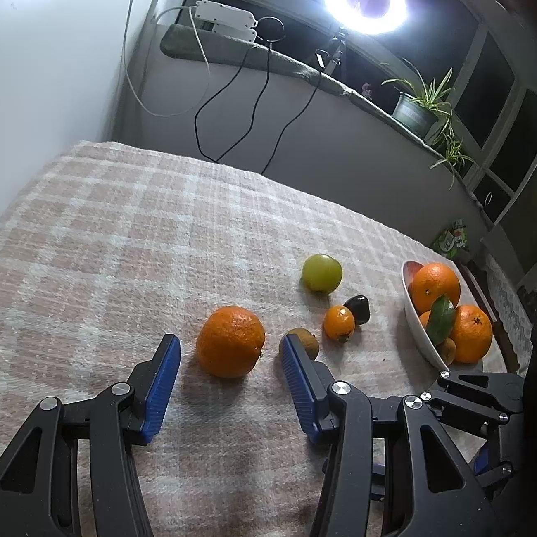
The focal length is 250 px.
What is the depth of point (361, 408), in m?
0.062
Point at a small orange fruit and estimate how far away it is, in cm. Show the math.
Location: (230, 342)
Edge pixels: (213, 374), (248, 310)
Apparent size = sqrt((248 - 213)^2 + (374 - 310)^2) = 73 px
True size: about 3.8 cm
Distance = focal length * true size / apparent size = 250 * 3.8 / 73 = 13.0 cm
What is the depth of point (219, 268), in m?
0.190
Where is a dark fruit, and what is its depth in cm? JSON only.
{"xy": [358, 305], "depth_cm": 18.9}
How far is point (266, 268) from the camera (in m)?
0.209
